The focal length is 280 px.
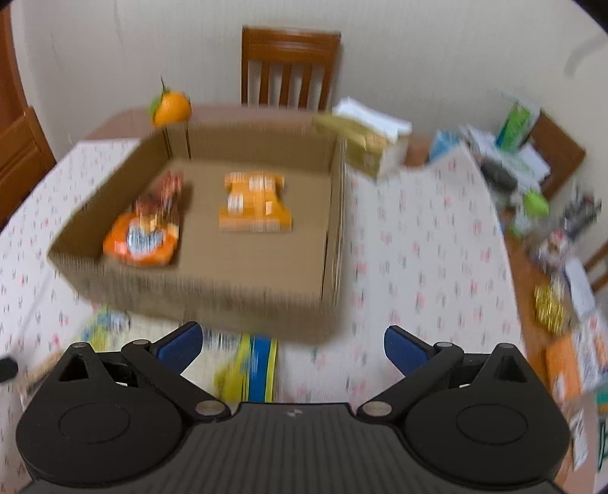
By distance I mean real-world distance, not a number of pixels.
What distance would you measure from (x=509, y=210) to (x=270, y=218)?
0.44 m

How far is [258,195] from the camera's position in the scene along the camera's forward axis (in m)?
0.29

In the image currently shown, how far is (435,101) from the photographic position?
3.323ft

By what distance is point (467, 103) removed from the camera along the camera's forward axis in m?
0.97

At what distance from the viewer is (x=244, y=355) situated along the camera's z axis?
0.22 meters

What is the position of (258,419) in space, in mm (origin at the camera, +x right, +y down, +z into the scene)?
(-7, 32, 50)

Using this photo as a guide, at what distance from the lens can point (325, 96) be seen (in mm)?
1015

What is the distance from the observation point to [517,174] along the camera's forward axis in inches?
30.97

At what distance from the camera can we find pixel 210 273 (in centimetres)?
26.5

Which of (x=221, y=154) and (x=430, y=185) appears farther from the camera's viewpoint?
(x=430, y=185)

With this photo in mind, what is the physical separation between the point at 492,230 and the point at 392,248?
0.16m

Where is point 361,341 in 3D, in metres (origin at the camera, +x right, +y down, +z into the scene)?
(0.063, 0.075, 0.250)

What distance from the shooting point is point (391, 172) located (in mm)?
419

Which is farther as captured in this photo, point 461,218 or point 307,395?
point 461,218

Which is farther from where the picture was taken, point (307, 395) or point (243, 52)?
point (243, 52)

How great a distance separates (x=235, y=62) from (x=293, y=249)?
1.14 metres

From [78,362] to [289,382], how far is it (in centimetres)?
18.2

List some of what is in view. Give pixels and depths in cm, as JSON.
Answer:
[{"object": "red-orange snack bag", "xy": [148, 224], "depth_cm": 26.6}, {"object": "orange packet", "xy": [255, 201], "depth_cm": 28.5}, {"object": "yellow-blue packet", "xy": [251, 365], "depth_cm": 21.3}, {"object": "shallow cardboard box", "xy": [213, 296], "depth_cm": 18.3}, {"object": "gold tissue pack", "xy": [361, 141], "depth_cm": 37.2}]
